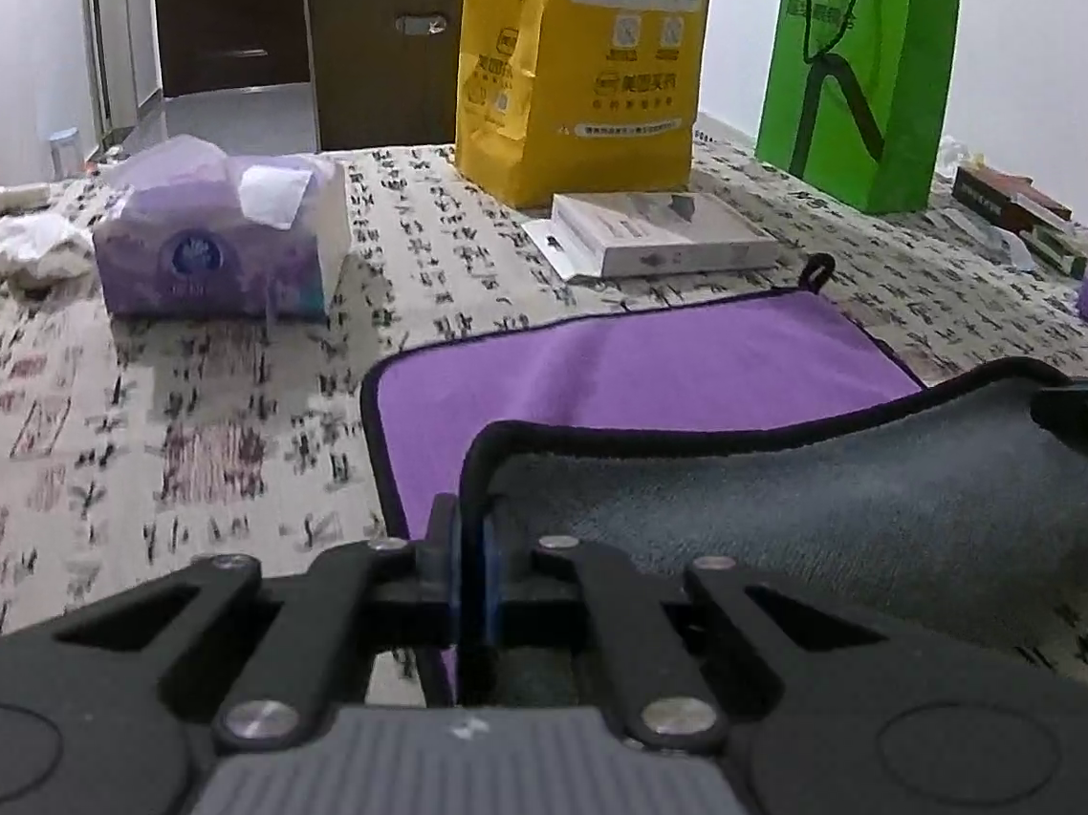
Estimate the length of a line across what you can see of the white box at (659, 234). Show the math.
Real span: about 16.0 cm
Opposite edges: (531, 238), (762, 231)
Span in pixels = sqrt((762 - 531)^2 + (238 - 231)^2) = 231 px
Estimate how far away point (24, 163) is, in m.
2.305
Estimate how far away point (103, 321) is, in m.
0.377
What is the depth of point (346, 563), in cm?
9.5
